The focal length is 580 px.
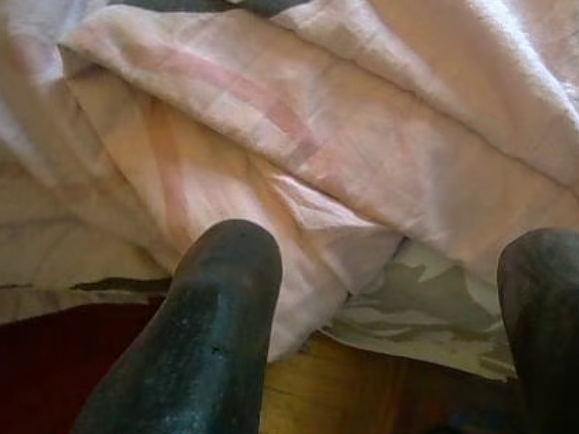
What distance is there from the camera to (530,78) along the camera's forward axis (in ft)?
0.735

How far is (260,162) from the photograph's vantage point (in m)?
0.247

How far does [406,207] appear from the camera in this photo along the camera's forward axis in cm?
24.8

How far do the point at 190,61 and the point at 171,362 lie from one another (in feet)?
0.649

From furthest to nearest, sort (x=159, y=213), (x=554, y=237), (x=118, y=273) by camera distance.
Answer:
(x=118, y=273) > (x=159, y=213) > (x=554, y=237)

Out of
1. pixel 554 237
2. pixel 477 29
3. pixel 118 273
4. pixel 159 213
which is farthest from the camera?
pixel 118 273

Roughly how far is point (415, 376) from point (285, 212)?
0.467 metres

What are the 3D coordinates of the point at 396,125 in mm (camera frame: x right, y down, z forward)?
(45, -39, 239)

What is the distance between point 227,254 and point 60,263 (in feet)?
0.816

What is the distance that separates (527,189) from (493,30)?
0.068 metres

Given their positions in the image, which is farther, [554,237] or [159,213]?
[159,213]

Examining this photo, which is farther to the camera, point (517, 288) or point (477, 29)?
point (477, 29)

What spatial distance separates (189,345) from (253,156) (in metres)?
0.187

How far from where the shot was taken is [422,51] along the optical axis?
0.230m

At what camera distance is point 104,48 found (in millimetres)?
243

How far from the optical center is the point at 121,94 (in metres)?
0.251

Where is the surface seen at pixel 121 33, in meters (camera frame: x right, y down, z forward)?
(-0.069, -0.076, 0.243)

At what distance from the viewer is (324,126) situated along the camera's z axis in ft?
0.791

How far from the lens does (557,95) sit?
22.4 cm

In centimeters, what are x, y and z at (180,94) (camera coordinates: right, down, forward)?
(-4.5, -5.1, 24.3)

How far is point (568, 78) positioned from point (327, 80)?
0.331 ft

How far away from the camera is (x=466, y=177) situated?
24.2 cm
